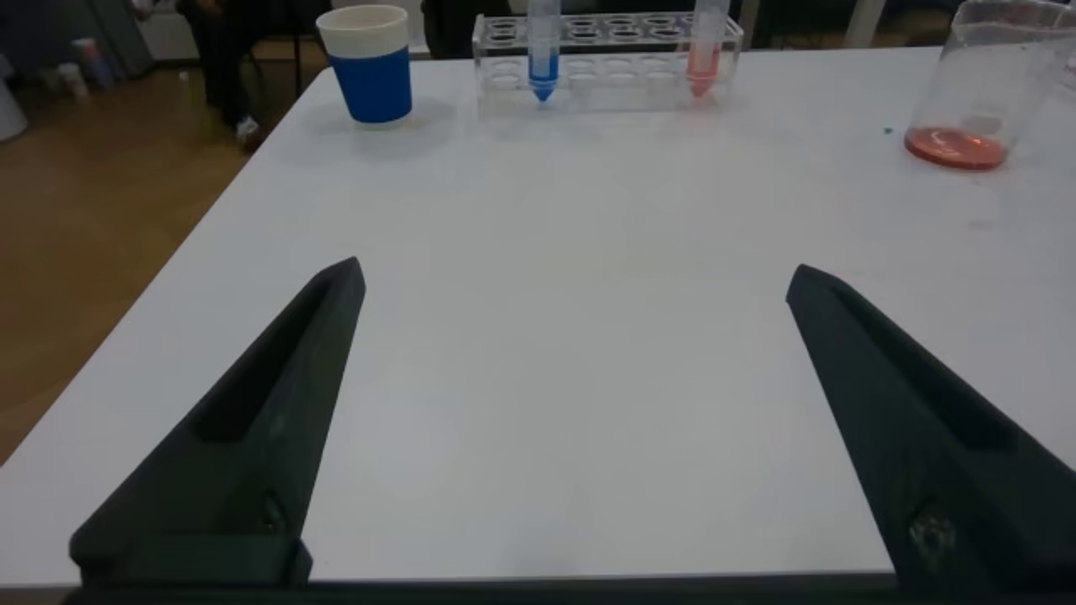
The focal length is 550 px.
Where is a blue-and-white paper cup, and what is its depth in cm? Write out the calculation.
Position in the image: (363, 31)
Opposite edges: (333, 67), (407, 64)
Apparent size = √((407 − 333)² + (67 − 64)²) = 74 px
Actual size ≈ 6.3 cm
Depth = focal length × actual size ÷ apparent size = 550 × 6.3 ÷ 74 = 46.8 cm
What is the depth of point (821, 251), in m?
0.355
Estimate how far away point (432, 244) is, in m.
0.371
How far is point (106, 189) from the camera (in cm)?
187.3
